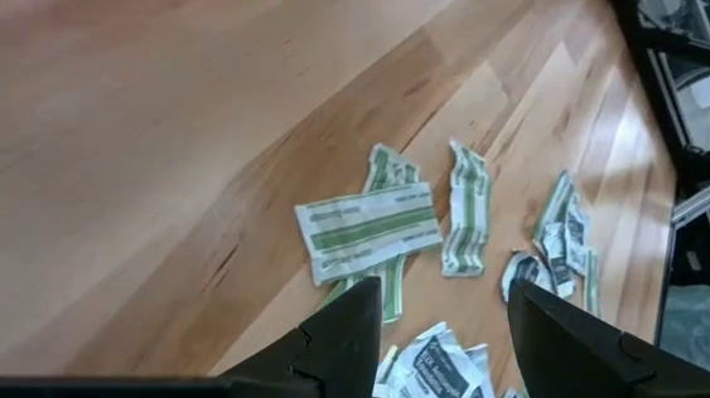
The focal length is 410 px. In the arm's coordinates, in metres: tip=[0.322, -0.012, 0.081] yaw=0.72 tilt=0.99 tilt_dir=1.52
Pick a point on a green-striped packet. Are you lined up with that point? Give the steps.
Green-striped packet: at (463, 246)
Going straight down, the gripper lands at: (294, 317)
Offset right in the picture ≈ 0.102 m
Offset up in the picture ≈ 0.046 m
Picture right, in the arm's axes = (cos(yaw), sin(yaw)) = (cos(0.72), sin(0.72)) = (0.752, 0.659)
Picture up, in the arm's axes = (-sin(yaw), cos(yaw)) = (-0.659, 0.752)
Move = offset right × picture right + offset up × picture up = 0.102 × (0.752, 0.659) + 0.046 × (-0.659, 0.752) = (0.046, 0.102) m
New position = tip + move = (0.322, -0.012) + (0.046, 0.102) = (0.368, 0.090) m
Distance to move = √(0.046² + 0.102²) = 0.112 m
Lined up (within 0.02 m)? 0.112 ≥ 0.02, so no
